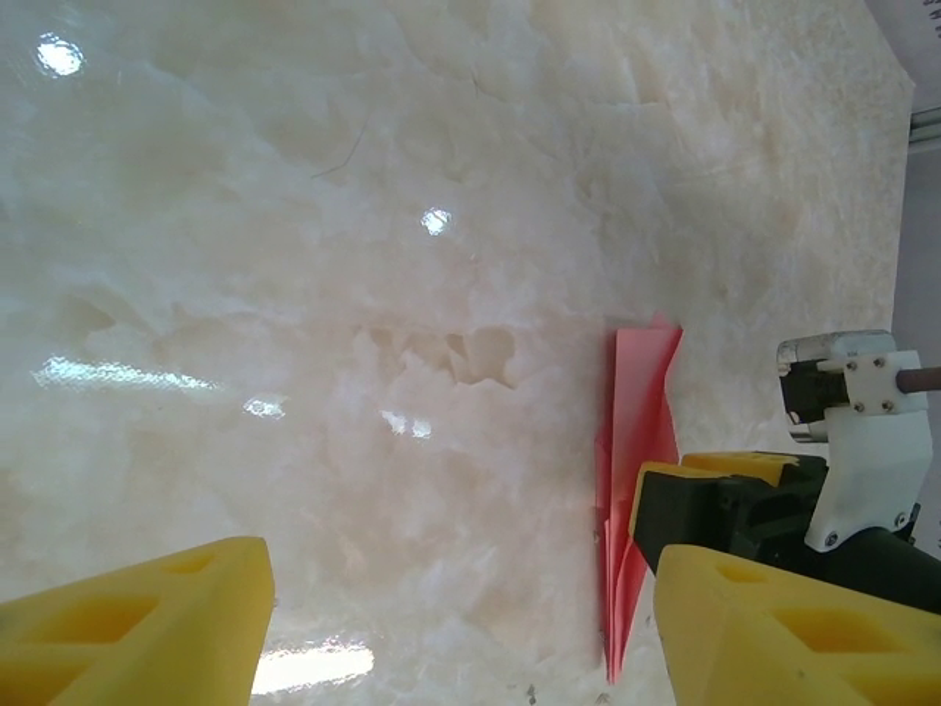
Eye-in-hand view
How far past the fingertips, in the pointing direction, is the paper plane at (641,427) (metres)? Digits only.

0.214

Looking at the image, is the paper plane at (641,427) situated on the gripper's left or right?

right

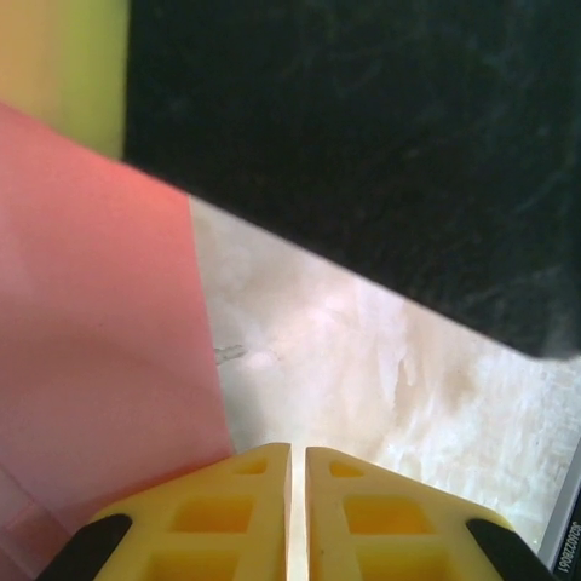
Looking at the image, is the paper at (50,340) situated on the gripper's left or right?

left

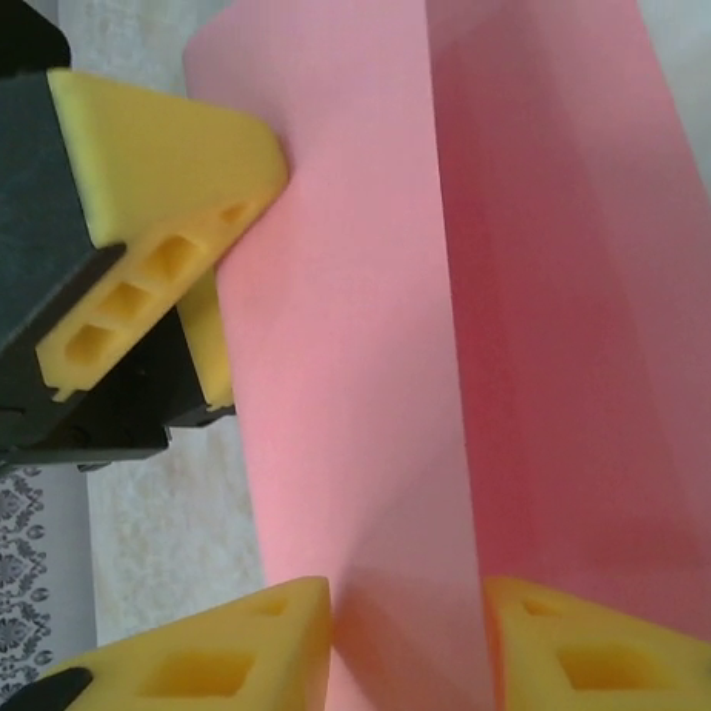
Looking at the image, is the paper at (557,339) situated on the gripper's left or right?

right

